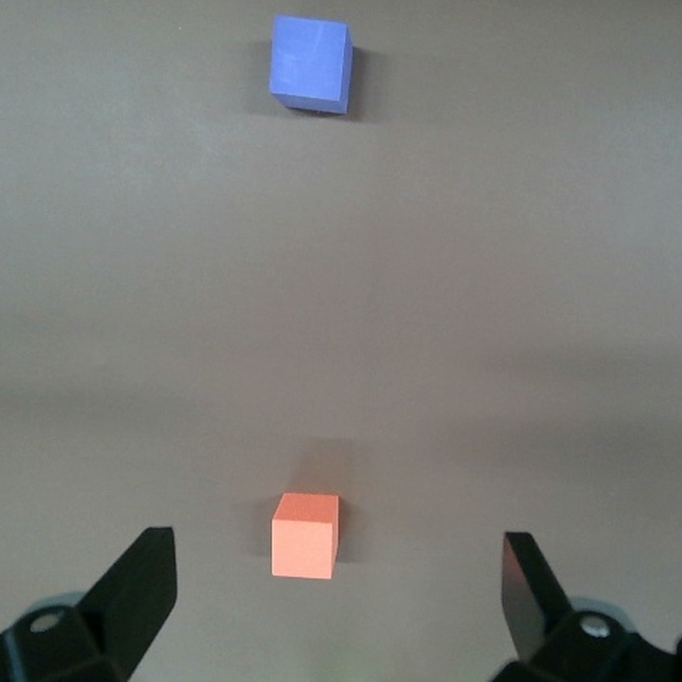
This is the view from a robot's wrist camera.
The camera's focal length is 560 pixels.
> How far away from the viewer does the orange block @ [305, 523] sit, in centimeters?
55.0 cm
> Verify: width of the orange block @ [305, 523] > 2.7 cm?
yes
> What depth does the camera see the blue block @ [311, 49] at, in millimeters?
454 mm
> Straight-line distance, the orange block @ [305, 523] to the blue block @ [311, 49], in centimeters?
43.1 cm
